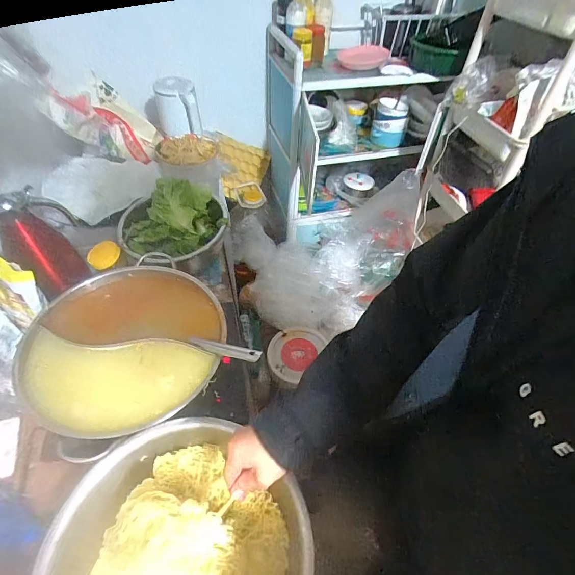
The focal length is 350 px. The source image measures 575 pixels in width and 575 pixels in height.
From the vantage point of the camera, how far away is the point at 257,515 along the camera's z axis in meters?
0.531

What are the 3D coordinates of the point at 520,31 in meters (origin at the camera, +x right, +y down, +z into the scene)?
(0.613, -0.672, 0.911)

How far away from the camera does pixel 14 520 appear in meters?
0.509

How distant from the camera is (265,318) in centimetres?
134.9

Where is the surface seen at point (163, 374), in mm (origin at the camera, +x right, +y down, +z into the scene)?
(-215, 151, 601)

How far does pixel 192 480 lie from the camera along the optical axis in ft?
1.733

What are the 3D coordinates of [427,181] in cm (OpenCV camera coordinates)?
(54.3, -41.1, 134.0)

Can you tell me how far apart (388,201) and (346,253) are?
276 mm

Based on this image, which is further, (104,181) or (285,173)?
(285,173)

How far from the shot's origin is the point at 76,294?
0.686 metres

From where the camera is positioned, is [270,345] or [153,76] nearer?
[153,76]

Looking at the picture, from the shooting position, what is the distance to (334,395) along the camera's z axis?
0.418 m

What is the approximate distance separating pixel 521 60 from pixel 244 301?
45.71 inches

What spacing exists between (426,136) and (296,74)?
0.591 m

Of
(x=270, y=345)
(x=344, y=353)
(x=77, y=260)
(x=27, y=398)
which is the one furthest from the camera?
(x=270, y=345)

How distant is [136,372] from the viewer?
0.600 m

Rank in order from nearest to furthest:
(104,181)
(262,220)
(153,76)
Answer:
1. (104,181)
2. (153,76)
3. (262,220)

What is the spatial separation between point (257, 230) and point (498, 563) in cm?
136.2

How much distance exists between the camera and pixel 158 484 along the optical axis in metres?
0.529

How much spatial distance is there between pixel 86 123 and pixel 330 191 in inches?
40.28

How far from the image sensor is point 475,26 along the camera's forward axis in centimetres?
109.1

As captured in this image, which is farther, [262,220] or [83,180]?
[262,220]

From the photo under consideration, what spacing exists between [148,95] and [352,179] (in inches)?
35.06
